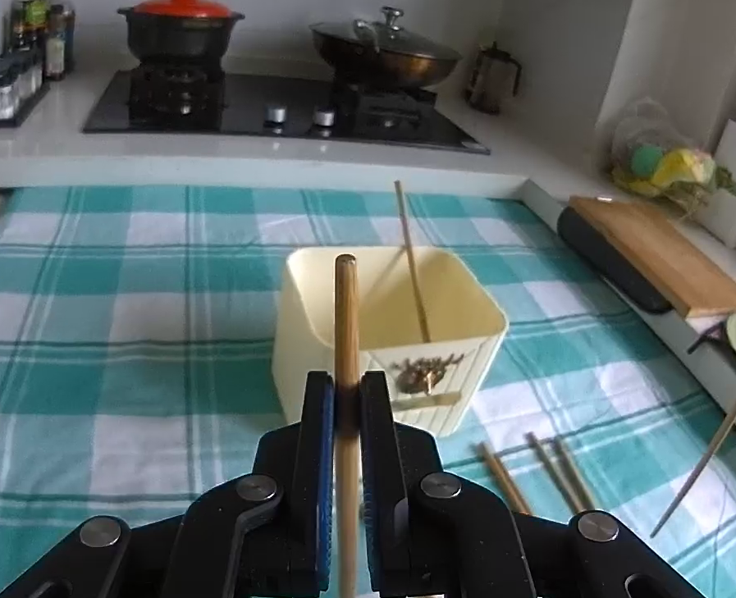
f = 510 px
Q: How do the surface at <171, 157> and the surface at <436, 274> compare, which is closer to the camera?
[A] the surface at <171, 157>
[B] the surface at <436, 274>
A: B
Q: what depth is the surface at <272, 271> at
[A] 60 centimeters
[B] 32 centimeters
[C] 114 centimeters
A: A
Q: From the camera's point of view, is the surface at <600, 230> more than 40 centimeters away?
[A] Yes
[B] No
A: A
